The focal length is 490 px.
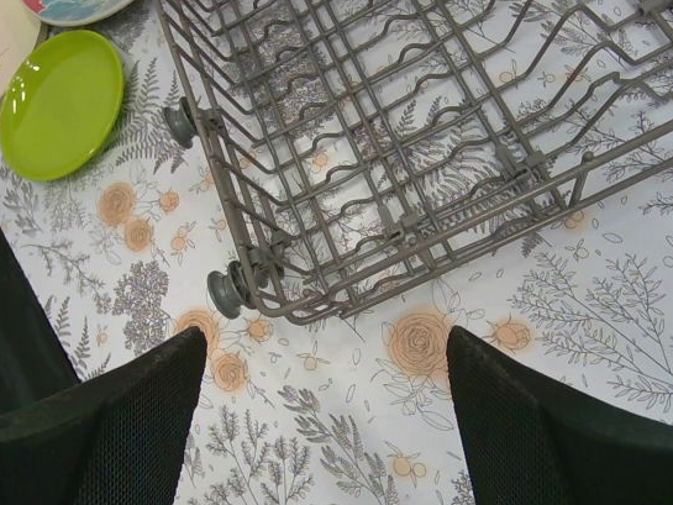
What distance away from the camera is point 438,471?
11.47 inches

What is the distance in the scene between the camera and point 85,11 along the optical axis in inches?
18.15

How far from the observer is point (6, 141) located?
469 millimetres

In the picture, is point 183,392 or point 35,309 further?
point 35,309

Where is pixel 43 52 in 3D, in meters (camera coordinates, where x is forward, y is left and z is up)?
(0.473, 0.286, 0.195)

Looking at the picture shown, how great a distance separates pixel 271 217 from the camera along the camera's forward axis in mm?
339

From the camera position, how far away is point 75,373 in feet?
1.307

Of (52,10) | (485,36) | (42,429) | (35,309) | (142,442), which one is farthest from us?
(52,10)

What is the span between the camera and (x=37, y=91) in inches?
18.80

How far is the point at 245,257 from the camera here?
0.258 meters

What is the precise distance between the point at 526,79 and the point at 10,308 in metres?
0.474

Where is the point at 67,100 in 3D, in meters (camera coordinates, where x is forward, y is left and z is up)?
(0.464, 0.259, 0.146)

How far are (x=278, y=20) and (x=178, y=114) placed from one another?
14.5 centimetres

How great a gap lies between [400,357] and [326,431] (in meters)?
0.071

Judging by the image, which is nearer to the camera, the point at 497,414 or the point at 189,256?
the point at 497,414

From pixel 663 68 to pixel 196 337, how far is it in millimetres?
314

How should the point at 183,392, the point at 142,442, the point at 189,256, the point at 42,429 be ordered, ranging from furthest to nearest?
1. the point at 189,256
2. the point at 183,392
3. the point at 142,442
4. the point at 42,429

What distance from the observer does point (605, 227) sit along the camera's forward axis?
0.959 feet

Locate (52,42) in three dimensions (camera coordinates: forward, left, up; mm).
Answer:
(470, 275, 203)

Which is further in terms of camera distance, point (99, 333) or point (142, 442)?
point (99, 333)

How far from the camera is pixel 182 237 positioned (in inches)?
15.44

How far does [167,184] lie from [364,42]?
19.7cm

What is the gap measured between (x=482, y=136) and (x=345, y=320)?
154 mm
